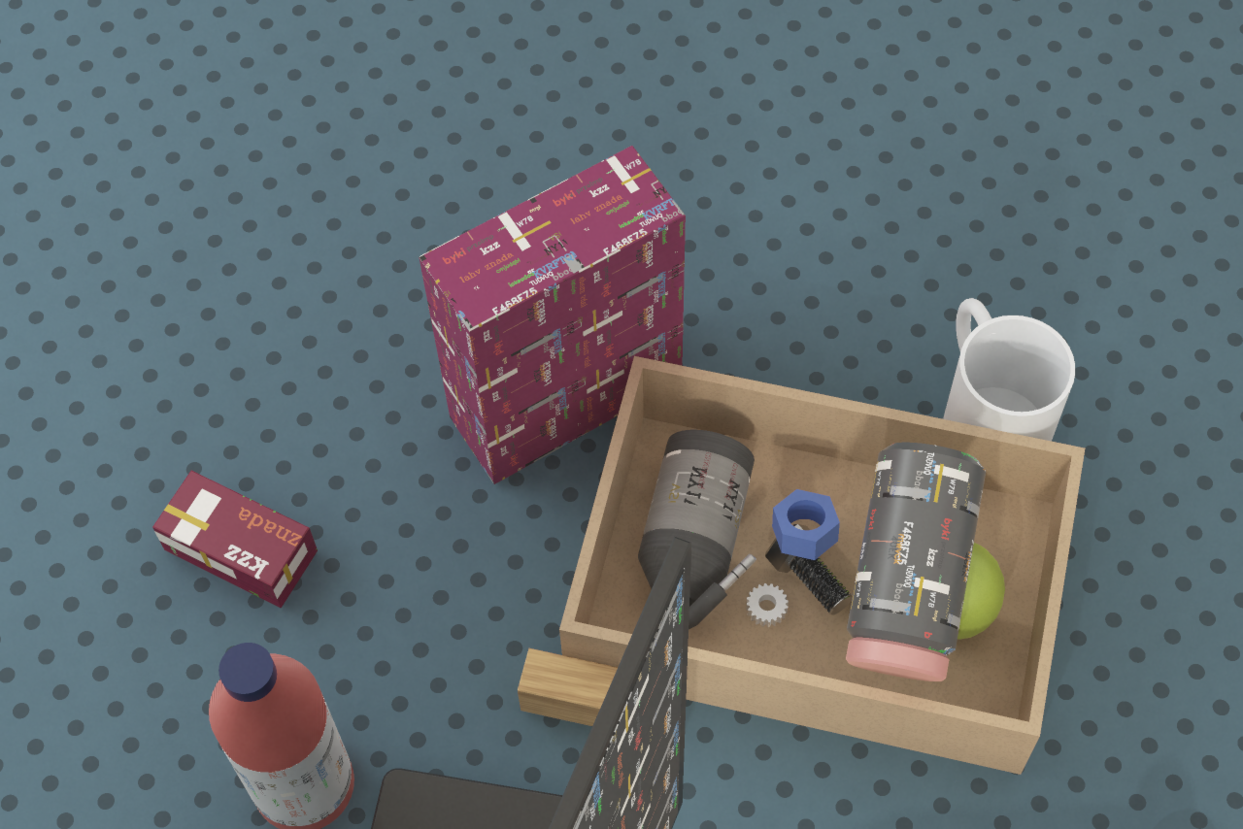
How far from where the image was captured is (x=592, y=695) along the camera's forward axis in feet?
4.300

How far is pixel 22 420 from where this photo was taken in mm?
1452

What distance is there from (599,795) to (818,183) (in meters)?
0.745

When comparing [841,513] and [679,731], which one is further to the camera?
[841,513]

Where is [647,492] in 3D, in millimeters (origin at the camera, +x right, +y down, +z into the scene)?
(18, 53, 1415)

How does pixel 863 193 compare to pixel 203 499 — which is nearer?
pixel 203 499

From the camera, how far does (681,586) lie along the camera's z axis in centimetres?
90.7

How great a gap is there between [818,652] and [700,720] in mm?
90

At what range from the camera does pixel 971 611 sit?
131.2 centimetres

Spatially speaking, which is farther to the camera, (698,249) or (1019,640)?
(698,249)

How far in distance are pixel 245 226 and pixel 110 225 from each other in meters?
0.099

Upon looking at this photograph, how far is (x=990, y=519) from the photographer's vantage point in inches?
55.20

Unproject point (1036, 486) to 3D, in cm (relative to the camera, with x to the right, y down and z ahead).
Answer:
(27.8, 4.8, 139.2)

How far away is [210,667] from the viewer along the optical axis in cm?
136.5

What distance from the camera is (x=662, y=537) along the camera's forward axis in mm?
1339

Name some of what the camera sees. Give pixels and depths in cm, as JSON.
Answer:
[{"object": "bottle", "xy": [281, 738], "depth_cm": 117.7}, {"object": "block", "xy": [563, 686], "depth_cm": 131.4}]

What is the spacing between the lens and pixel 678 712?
1.053 meters

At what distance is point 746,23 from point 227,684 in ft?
2.350
